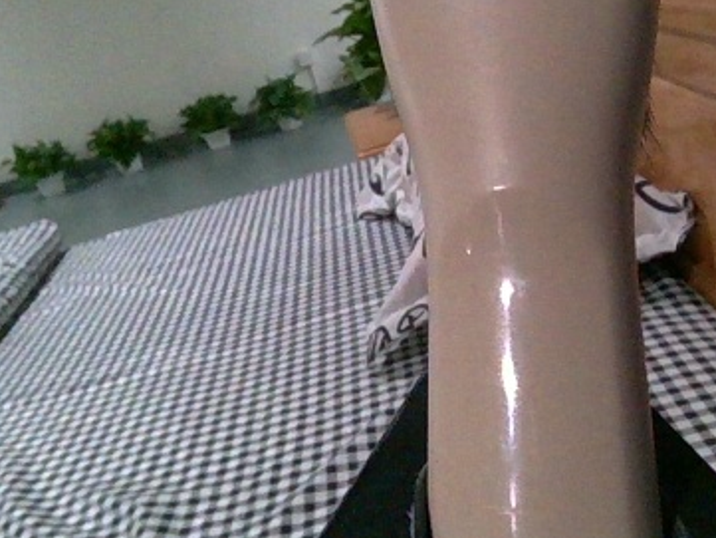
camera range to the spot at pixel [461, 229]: 8 cm
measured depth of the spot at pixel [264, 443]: 88 cm
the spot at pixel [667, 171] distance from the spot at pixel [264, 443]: 55 cm
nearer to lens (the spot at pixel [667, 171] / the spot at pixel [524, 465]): The spot at pixel [524, 465]
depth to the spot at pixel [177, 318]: 129 cm
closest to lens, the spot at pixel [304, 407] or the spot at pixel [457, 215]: The spot at pixel [457, 215]
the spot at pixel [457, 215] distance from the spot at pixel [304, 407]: 86 cm
